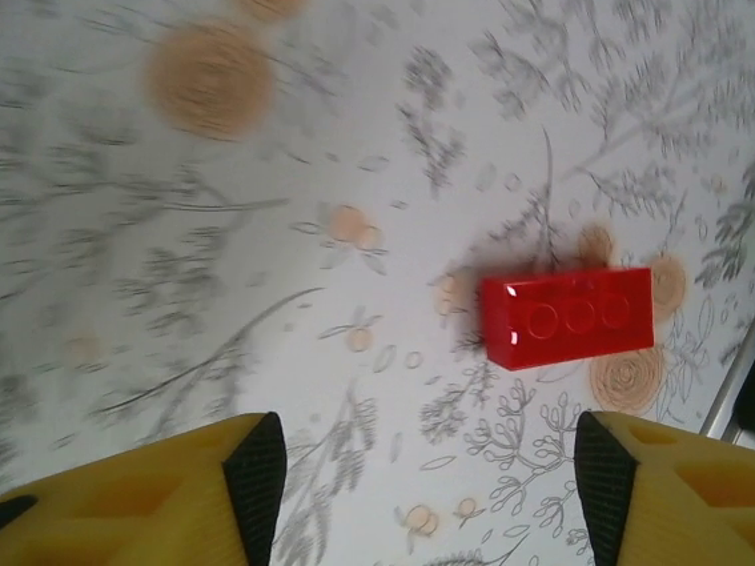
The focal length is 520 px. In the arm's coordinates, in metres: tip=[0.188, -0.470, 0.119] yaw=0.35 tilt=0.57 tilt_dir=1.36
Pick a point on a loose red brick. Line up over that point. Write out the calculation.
Loose red brick: at (565, 316)
Spot straight below the gripper: (340, 350)
Error right in the image ≈ 0.079 m
Error up in the image ≈ 0.010 m
Image right, in the arm's axes = (cos(yaw), sin(yaw)) = (cos(0.35), sin(0.35)) = (0.939, 0.343)
Image up, in the arm's axes = (-sin(yaw), cos(yaw)) = (-0.343, 0.939)
Move = error right · image right + error up · image up = 0.079 · (0.939, 0.343) + 0.010 · (-0.343, 0.939) = (0.071, 0.036) m
Goal = tip + move = (0.188, -0.470) + (0.071, 0.036) = (0.259, -0.434) m
Length of the move = √(0.071² + 0.036²) = 0.080 m
Lined up before the move (within 0.02 m)? 0.080 ≥ 0.02, so no
